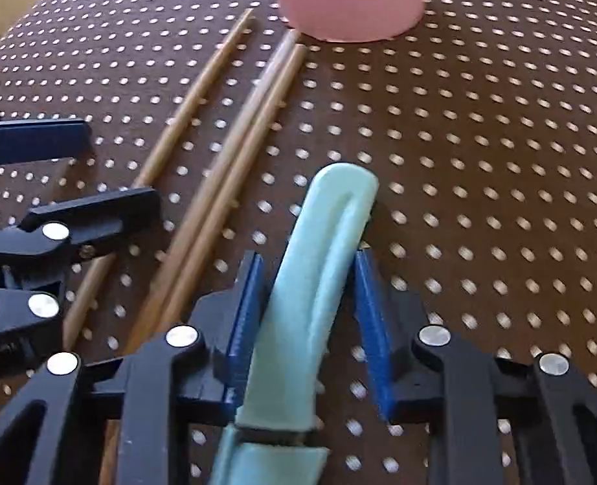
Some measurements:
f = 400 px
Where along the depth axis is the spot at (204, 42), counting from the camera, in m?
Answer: ~0.183 m
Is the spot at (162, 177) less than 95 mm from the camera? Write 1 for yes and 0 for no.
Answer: 0
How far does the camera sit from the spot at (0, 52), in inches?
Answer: ~8.3 in
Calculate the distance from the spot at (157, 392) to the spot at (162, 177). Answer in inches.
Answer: ~4.2 in
